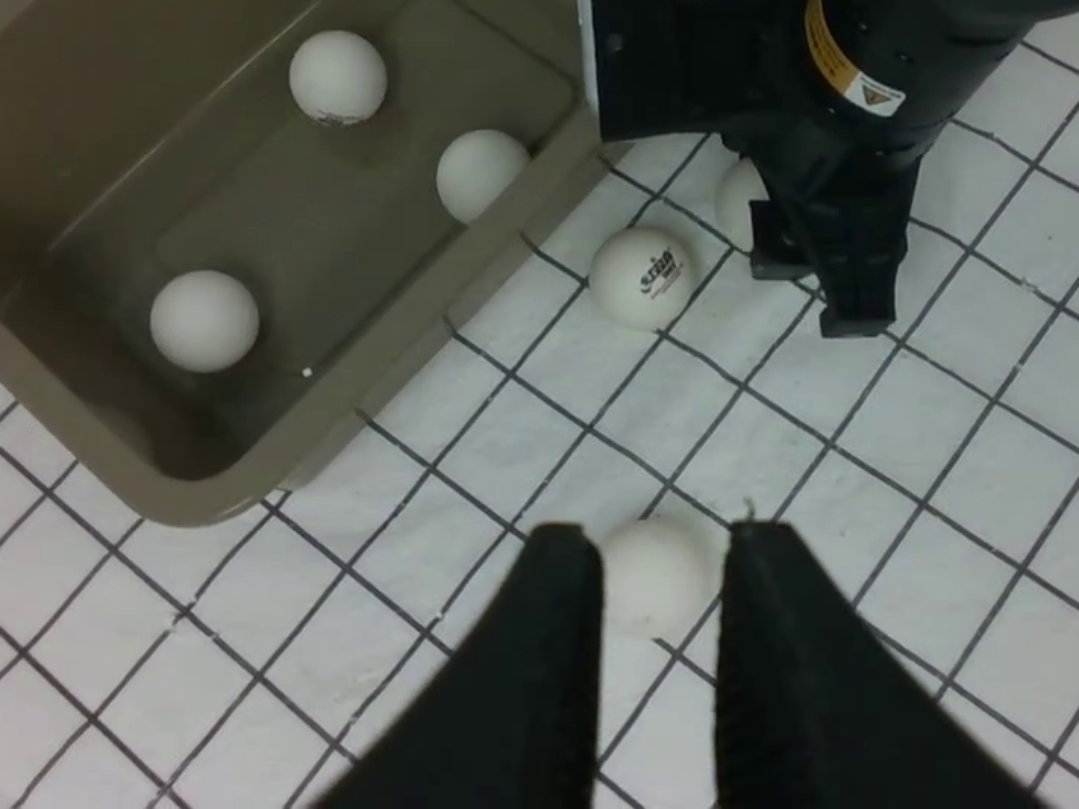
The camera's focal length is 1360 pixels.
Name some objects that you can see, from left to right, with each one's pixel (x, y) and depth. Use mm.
white ball: [202, 321]; 516 mm
white ball: [338, 78]; 558 mm
white ball: [475, 168]; 532 mm
white ball: [641, 277]; 503 mm
white ball: [658, 577]; 456 mm

